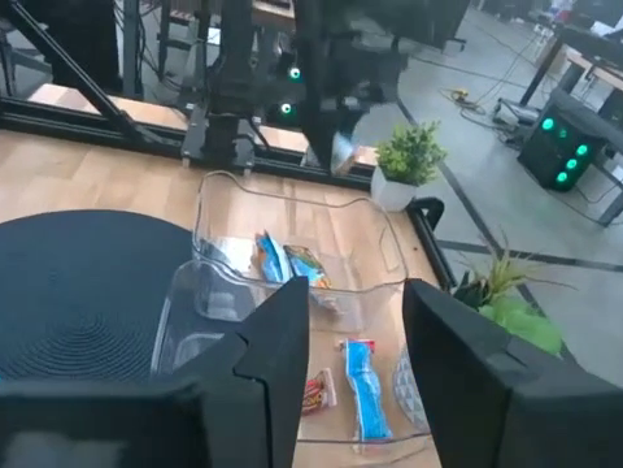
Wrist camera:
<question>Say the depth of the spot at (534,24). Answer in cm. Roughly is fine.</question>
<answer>roughly 466 cm</answer>
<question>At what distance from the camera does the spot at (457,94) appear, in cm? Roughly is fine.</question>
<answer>roughly 476 cm</answer>
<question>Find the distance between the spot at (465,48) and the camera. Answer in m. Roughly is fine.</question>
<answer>roughly 5.39 m</answer>
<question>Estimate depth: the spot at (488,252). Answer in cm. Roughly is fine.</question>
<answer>roughly 247 cm</answer>
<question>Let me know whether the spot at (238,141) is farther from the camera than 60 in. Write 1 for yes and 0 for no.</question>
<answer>0</answer>
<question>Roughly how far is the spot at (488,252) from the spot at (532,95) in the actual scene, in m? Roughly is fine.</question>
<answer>roughly 2.85 m</answer>
